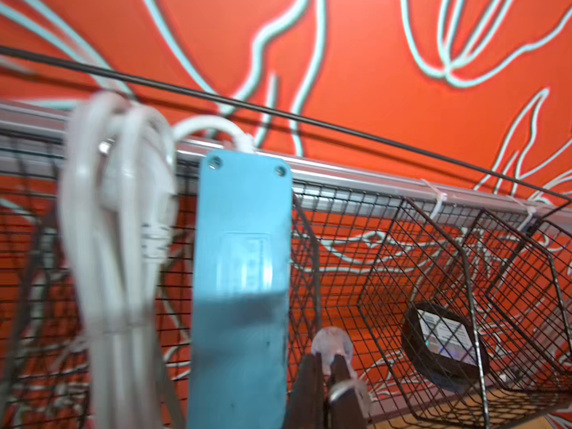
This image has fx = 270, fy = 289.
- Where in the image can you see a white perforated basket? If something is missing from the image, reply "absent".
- absent
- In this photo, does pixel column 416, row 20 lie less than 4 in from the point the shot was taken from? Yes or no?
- No
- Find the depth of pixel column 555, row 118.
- 10.3 in
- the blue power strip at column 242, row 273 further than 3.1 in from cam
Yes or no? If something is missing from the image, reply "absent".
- Yes
